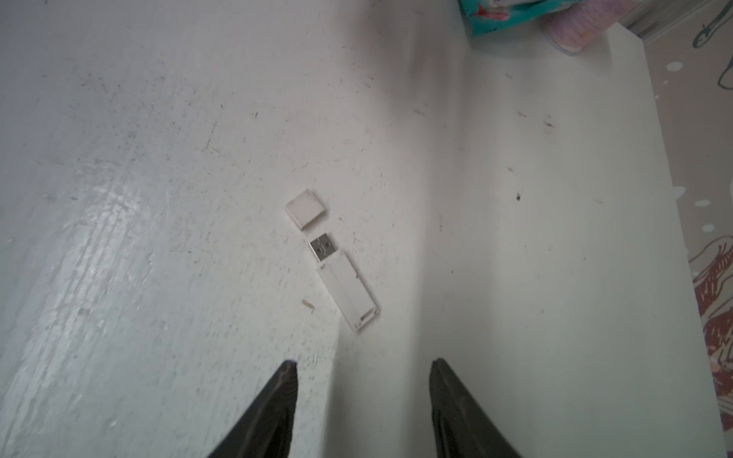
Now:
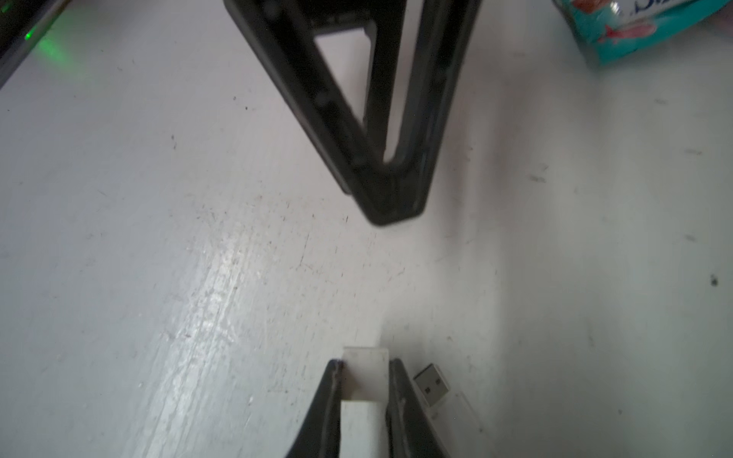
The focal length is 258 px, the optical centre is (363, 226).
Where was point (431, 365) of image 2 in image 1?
[324, 235]
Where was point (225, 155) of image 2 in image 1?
[118, 26]
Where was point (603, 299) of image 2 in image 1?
[452, 201]
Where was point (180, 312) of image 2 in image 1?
[62, 175]
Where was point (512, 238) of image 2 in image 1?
[396, 152]
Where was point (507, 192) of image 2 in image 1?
[396, 118]
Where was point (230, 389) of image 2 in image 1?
[127, 248]
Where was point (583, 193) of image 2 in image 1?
[449, 128]
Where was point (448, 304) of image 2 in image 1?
[341, 194]
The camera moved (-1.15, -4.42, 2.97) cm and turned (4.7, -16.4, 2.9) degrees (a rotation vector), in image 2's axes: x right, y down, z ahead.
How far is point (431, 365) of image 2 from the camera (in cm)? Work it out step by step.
Match in image 1: (324, 235)
Lens distortion: small, but non-square pixels can throw off triangulation
Depth by eye ~ 12.1 cm
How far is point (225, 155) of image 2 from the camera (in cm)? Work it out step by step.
Match in image 1: (118, 26)
Lens distortion: small, but non-square pixels can throw off triangulation
Depth by eye ~ 15.4 cm
